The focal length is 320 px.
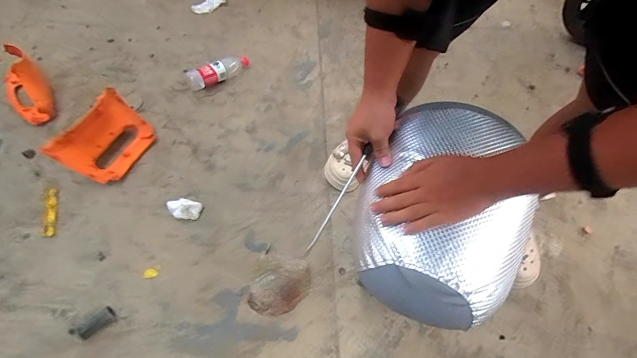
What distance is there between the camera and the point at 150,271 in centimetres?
78.7

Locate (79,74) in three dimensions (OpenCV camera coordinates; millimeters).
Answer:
(-816, -359, 1080)

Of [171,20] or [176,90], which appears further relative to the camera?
[171,20]

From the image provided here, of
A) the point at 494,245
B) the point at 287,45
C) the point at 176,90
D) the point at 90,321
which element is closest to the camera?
the point at 494,245

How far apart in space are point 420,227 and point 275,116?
2.382ft

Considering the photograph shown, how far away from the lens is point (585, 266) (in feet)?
2.74

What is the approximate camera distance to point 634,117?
294 millimetres

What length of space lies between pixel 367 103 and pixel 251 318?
1.862 ft

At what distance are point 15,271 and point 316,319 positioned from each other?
0.75 metres

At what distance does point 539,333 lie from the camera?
2.462 feet

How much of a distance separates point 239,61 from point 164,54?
28.6cm

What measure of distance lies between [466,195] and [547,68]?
115.1 cm

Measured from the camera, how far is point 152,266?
2.594 feet

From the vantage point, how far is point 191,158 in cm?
94.9

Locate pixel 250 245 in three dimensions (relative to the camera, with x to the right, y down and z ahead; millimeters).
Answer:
(-178, 174, 829)

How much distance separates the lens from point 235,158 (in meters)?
0.96

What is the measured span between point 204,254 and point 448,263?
0.61 meters

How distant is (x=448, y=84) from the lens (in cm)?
116.0

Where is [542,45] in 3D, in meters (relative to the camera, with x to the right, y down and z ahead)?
(0.899, -0.534, 1.267)

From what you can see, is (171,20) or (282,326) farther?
(171,20)

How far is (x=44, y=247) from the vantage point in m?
0.80

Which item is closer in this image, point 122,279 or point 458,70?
point 122,279

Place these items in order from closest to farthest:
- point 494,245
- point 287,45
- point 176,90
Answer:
point 494,245 < point 176,90 < point 287,45
